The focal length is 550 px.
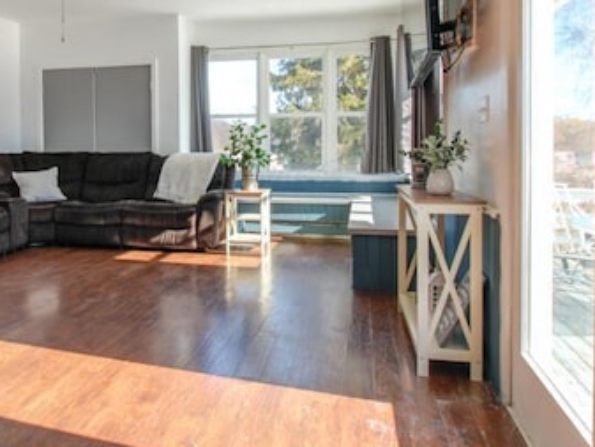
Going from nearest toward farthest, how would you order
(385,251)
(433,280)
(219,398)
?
(219,398) < (433,280) < (385,251)

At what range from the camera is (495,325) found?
243 cm

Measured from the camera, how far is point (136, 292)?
12.3ft

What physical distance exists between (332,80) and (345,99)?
272 millimetres

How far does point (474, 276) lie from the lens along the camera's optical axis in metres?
2.52

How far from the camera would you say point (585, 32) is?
1.63 m

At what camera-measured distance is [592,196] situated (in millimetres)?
1576

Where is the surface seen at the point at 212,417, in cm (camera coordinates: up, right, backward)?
(-71, -32, -208)

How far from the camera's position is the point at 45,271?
4296 mm

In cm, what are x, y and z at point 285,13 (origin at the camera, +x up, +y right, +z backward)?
(239, -15, -608)

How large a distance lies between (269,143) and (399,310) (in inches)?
143

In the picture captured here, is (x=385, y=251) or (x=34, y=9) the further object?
(x=34, y=9)

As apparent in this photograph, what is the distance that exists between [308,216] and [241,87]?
5.99 ft

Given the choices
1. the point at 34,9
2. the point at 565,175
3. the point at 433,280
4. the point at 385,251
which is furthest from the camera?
the point at 34,9

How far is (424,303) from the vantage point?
253cm

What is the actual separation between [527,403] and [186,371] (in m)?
1.35

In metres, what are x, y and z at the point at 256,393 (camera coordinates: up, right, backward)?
(-0.68, -0.18, -2.30)

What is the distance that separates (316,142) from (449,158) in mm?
3909

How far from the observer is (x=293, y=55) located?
21.2 ft

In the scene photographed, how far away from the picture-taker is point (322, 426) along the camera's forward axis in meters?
2.06

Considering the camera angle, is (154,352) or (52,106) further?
(52,106)

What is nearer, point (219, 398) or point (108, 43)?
point (219, 398)

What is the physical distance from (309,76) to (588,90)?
5107 mm
